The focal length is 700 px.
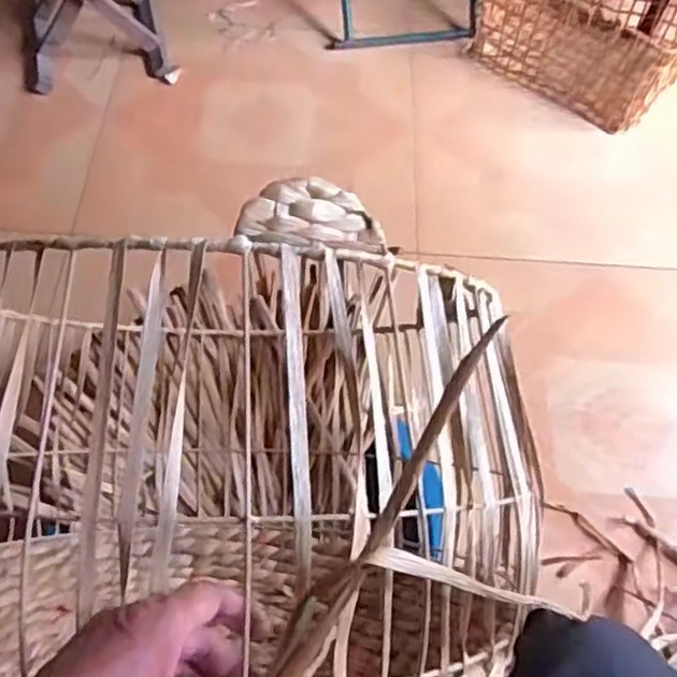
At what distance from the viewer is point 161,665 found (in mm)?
299

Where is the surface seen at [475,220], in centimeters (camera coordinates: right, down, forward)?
(23.0, -20.1, 123.6)

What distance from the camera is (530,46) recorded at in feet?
4.713

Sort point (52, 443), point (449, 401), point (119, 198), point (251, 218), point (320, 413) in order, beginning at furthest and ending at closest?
point (119, 198), point (320, 413), point (52, 443), point (251, 218), point (449, 401)

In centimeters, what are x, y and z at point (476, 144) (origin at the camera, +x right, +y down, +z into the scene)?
(25.8, -37.0, 138.1)

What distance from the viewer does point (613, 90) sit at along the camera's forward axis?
4.401 ft

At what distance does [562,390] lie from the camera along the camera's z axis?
1.129 m

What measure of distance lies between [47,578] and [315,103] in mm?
1004

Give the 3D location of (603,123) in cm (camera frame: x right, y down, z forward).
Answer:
(50.0, -41.1, 140.1)

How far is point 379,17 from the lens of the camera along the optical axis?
1.509 metres

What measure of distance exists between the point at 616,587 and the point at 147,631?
0.805 m

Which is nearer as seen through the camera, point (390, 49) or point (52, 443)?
point (52, 443)

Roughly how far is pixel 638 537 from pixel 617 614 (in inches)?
4.43

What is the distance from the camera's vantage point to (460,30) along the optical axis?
1.523 metres

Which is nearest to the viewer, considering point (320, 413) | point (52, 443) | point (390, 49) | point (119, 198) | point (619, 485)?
point (52, 443)

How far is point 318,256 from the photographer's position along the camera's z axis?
16.24 inches

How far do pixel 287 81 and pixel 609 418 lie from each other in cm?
87.2

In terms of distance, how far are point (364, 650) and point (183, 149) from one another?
0.973 metres

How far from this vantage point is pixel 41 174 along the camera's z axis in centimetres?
112.0

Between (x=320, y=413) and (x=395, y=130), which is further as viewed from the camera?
(x=395, y=130)

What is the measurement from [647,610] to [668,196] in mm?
689

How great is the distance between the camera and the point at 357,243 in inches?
16.99

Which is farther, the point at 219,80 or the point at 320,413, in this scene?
the point at 219,80
